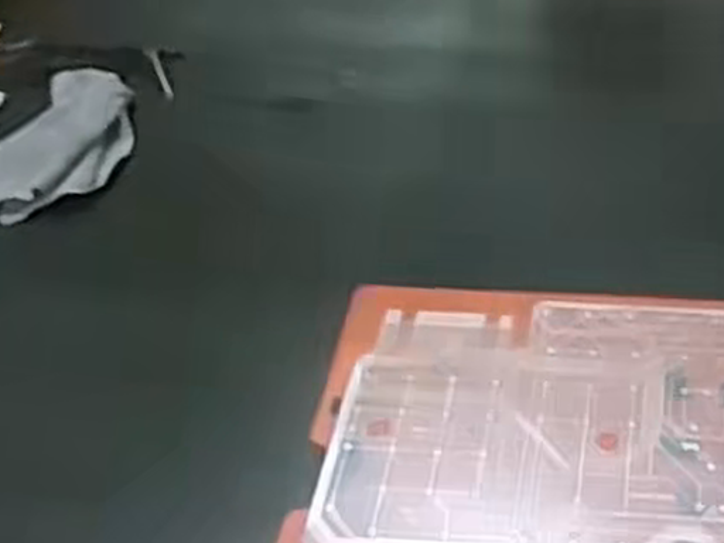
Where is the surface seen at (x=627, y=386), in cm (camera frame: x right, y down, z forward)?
(11.3, 4.9, 46.0)

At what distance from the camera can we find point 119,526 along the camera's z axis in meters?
0.489

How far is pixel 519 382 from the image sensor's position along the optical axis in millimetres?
473

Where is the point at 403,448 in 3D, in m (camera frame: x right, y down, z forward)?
(0.019, 0.073, 0.461)

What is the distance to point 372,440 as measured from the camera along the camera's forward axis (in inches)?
18.39

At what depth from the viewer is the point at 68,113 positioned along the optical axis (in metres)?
0.669

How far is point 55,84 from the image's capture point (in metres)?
0.692

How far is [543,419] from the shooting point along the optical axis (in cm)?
45.8

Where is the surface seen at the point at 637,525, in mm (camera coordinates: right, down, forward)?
(106, 98, 415)

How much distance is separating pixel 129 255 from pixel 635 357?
270 mm

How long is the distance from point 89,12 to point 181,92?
0.129 m

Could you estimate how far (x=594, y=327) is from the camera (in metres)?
0.487

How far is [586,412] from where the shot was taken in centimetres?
45.5

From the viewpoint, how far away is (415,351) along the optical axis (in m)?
0.495

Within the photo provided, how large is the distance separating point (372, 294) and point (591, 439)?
13.0 centimetres
